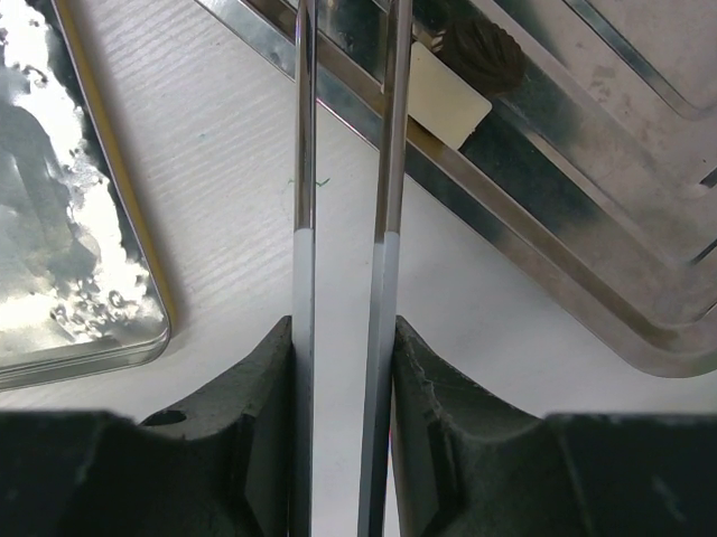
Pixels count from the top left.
quick check: the surface at column 108, row 403 or the surface at column 494, row 29 closer to cam?

Pretty sure it's the surface at column 494, row 29.

quick check: the surface at column 174, row 252 or the surface at column 422, row 69 closer to cam?

Pretty sure it's the surface at column 422, row 69.

quick check: the surface at column 148, row 145 or the surface at column 402, row 323 closer to cam?

Pretty sure it's the surface at column 402, row 323.

Depth estimate for the surface at column 716, row 104, please. Report lengths in cm.

18.9 cm.

Kindly provide the distance between the surface at column 148, row 145 and the surface at column 108, row 403. Report lengths in cm.

Looks like 12.9 cm.

What's the 3D distance the surface at column 494, row 29 to the surface at column 716, row 104, in cm?

It's about 9.5 cm.

I need the actual distance from the surface at column 402, row 323 to the surface at column 174, row 252, not the on-screen one. Report lengths in cm.

~12.3 cm

